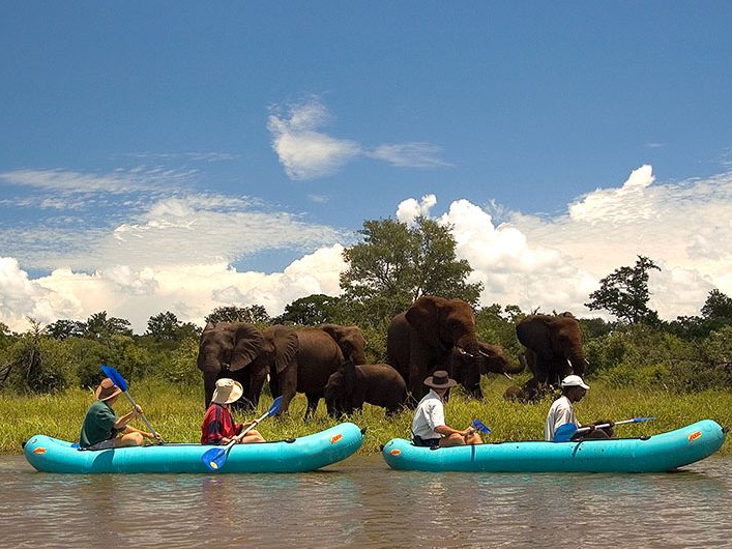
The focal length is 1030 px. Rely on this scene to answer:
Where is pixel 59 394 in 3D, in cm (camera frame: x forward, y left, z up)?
(2277, 677, -264)

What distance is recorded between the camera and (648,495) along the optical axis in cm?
955

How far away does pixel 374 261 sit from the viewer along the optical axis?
149 ft

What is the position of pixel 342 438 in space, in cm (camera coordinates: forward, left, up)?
(1183, 27, -188)

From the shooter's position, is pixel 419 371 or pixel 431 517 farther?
pixel 419 371

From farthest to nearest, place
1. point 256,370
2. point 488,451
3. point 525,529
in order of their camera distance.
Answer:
point 256,370 > point 488,451 > point 525,529

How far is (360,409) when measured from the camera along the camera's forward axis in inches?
648

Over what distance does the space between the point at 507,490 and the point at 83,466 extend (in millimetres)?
5034

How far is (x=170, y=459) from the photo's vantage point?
11.7 meters

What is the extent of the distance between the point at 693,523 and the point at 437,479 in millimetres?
3753

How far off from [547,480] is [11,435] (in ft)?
28.7

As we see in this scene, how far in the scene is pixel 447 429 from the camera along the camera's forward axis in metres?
12.1

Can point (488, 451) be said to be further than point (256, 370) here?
No

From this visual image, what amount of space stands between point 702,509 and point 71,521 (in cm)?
523

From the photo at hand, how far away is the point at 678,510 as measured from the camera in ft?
28.3

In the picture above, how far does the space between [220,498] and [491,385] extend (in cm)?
1778

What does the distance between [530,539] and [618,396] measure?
486 inches

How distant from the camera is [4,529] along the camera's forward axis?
7.94 m

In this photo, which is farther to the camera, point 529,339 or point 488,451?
point 529,339

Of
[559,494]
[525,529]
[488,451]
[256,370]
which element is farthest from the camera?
[256,370]

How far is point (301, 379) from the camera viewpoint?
18.9 metres

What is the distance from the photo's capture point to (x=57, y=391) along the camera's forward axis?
23694 mm

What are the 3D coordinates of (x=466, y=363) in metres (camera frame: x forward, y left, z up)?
(21.09, -2.05, -1.81)
